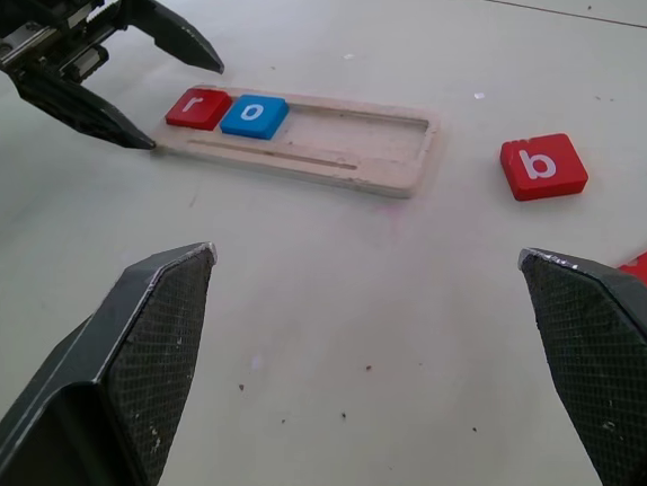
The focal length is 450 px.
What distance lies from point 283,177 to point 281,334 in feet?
0.314

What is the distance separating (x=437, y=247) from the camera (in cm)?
19.8

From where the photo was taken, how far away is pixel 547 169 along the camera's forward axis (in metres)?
0.203

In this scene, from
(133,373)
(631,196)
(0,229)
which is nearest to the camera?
(133,373)

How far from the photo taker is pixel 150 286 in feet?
0.235

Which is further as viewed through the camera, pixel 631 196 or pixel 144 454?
pixel 631 196

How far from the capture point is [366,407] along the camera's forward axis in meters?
0.162

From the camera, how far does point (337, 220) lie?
0.723 ft

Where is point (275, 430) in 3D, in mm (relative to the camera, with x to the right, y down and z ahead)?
(-18, 69, 164)

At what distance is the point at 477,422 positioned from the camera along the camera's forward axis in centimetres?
14.0

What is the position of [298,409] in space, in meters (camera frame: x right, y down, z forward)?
(-0.010, 0.063, 0.167)

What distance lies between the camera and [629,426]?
6.5cm

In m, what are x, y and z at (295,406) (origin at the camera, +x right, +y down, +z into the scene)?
(-0.010, 0.062, 0.168)

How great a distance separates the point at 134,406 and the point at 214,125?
236 mm

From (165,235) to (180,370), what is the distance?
0.541ft

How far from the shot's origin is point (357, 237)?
212 mm

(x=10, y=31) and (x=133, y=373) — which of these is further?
(x=10, y=31)

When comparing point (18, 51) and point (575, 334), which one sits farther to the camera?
point (18, 51)

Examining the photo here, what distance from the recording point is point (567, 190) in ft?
0.655

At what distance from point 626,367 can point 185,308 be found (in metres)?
0.074

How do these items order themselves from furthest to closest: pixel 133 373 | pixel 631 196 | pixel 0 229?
pixel 0 229, pixel 631 196, pixel 133 373

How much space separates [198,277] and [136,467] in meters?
0.039

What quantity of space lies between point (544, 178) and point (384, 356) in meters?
0.110
